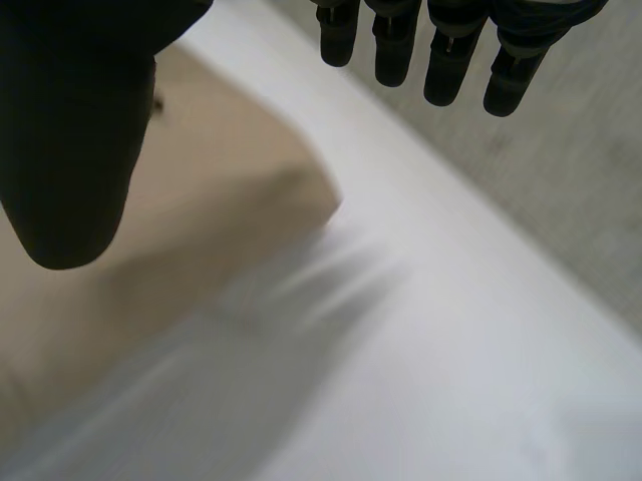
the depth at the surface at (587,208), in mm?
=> Approximately 534 millimetres.
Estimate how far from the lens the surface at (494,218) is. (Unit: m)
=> Close to 0.55 metres.
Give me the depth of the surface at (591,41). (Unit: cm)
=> About 49 centimetres from the camera.
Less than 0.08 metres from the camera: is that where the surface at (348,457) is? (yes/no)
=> no
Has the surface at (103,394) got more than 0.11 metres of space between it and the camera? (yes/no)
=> yes
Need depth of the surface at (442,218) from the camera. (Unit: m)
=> 0.44 metres or so.
